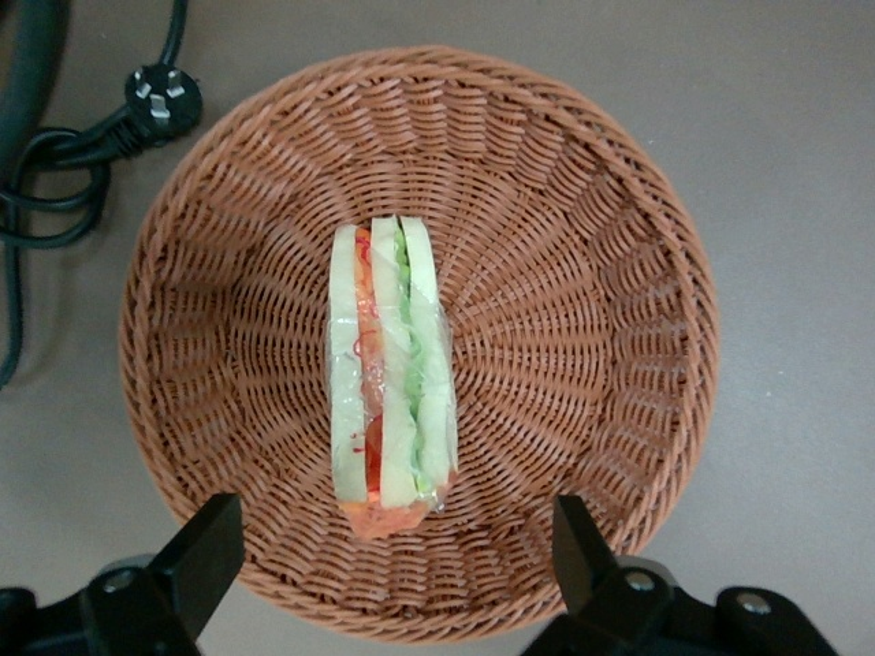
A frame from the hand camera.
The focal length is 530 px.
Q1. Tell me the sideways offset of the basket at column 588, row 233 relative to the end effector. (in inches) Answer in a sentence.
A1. Relative to the jaws, the side-to-side position of the basket at column 588, row 233 is 3.6 inches right.

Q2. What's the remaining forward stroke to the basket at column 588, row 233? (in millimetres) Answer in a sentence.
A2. Along the gripper's pointing direction, the basket at column 588, row 233 lies ahead of the fingertips by 137 millimetres.

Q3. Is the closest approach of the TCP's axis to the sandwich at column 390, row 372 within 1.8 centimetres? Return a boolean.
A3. False

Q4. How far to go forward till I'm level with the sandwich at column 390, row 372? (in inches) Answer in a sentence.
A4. Along the gripper's pointing direction, the sandwich at column 390, row 372 lies ahead of the fingertips by 2.3 inches.

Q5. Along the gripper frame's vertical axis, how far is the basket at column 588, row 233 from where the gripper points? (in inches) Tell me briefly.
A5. You'd move 3.4 inches up.

